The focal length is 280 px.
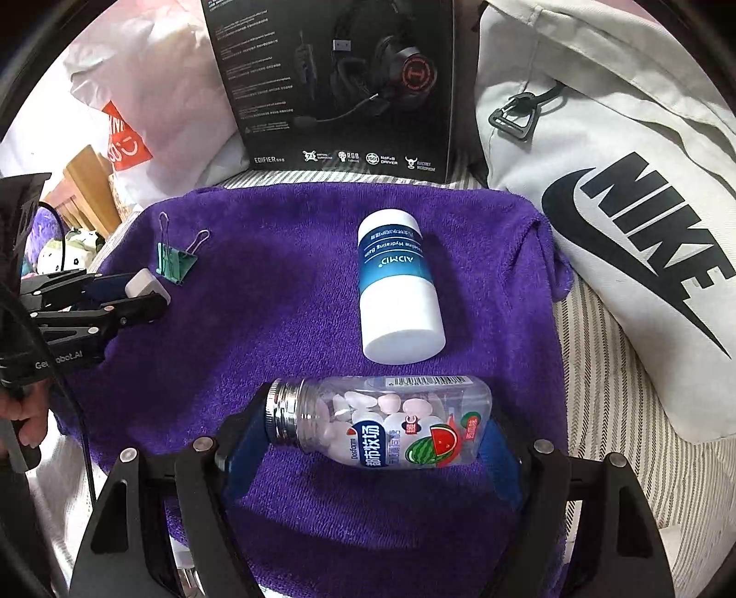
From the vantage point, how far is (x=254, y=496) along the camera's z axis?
0.102m

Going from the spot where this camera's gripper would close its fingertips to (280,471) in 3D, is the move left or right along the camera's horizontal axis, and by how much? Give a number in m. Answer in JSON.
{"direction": "left", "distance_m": 0.044}

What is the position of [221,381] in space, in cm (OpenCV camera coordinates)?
(-8.4, 3.7, 13.5)

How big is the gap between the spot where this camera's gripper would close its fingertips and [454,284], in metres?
0.073

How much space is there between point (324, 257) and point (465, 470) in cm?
14.2

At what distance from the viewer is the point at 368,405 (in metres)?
0.091

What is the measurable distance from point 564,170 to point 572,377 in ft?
0.384

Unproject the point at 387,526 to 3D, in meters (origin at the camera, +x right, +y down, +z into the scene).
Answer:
(0.005, 0.089, 0.093)

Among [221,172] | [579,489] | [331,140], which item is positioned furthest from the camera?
[221,172]

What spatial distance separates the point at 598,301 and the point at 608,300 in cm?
2.2

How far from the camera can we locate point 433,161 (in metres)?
0.206

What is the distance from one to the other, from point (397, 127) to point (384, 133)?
0.040 feet

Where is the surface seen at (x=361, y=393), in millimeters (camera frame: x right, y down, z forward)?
(-4, 28, 94)

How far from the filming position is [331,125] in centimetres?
20.0

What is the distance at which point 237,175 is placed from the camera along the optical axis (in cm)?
26.9

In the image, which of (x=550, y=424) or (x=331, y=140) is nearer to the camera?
(x=550, y=424)

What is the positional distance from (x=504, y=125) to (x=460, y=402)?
170 millimetres

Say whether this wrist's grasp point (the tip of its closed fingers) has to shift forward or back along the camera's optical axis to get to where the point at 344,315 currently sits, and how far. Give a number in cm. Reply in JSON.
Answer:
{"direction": "forward", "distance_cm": 2.1}

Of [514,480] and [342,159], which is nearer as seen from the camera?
[514,480]

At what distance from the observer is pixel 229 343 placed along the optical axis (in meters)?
0.148

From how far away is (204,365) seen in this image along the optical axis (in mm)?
141

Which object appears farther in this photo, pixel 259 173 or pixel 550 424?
pixel 259 173

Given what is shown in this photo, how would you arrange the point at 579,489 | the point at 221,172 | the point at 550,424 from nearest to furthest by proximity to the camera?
1. the point at 579,489
2. the point at 550,424
3. the point at 221,172

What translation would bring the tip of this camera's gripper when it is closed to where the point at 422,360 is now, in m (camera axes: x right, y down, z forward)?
(0.022, -0.014, 0.003)

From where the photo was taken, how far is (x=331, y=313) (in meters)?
0.152

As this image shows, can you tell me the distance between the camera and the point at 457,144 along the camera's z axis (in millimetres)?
200

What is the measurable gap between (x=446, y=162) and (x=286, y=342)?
0.184m
